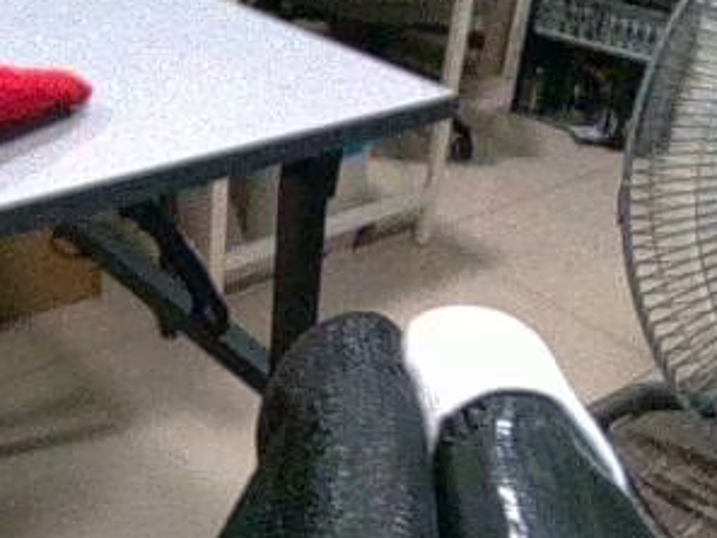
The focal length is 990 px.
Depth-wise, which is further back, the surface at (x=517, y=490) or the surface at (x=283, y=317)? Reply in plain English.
It's the surface at (x=283, y=317).
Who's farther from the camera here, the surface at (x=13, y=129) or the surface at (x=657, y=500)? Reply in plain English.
It's the surface at (x=657, y=500).
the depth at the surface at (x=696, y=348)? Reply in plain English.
I'd estimate 22.7 inches.
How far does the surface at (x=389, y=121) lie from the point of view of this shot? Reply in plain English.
Its depth is about 19.6 inches.
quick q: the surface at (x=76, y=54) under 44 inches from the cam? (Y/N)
Y
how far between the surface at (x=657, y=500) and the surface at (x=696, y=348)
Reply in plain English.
Around 5.9 inches.
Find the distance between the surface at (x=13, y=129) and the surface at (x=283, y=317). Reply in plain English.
Roughly 12.7 inches in a straight line.
